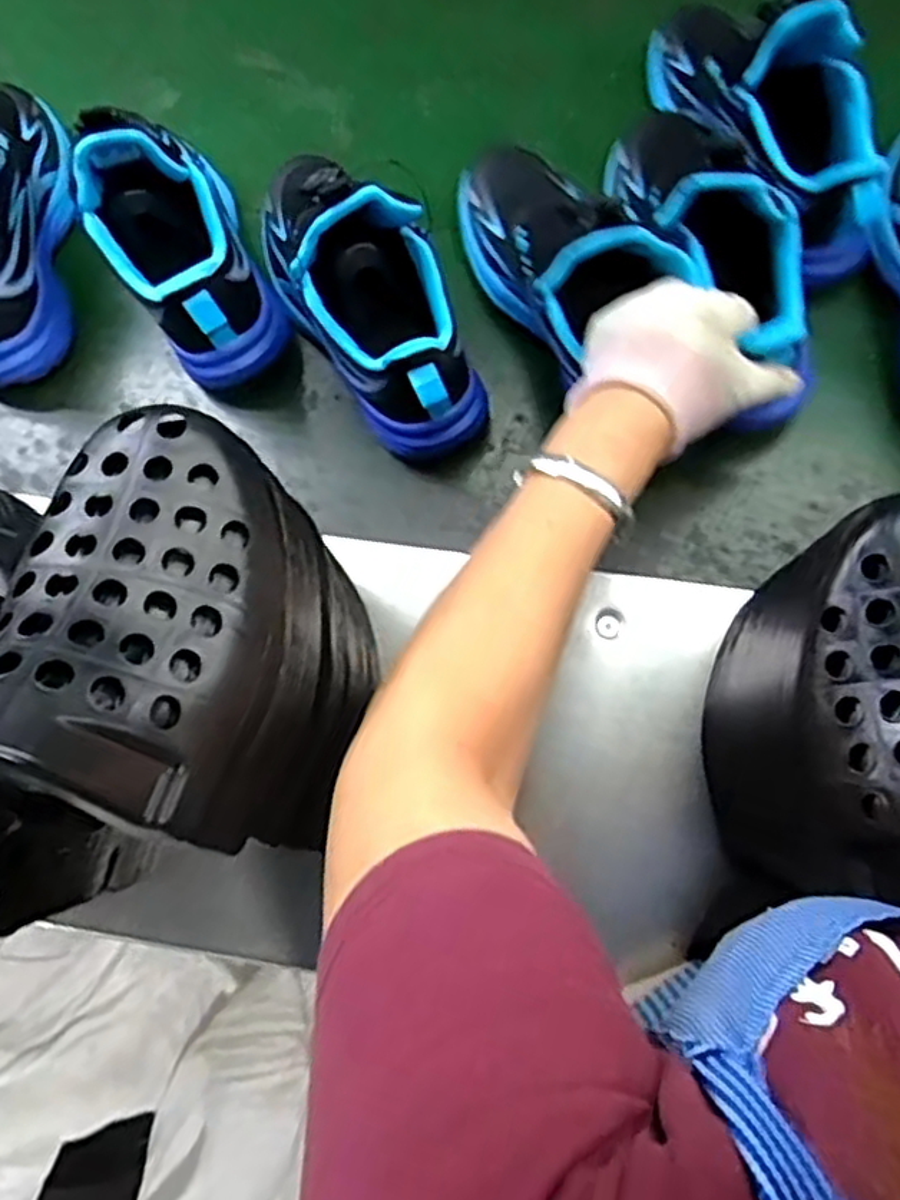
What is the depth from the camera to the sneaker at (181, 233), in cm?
53.6
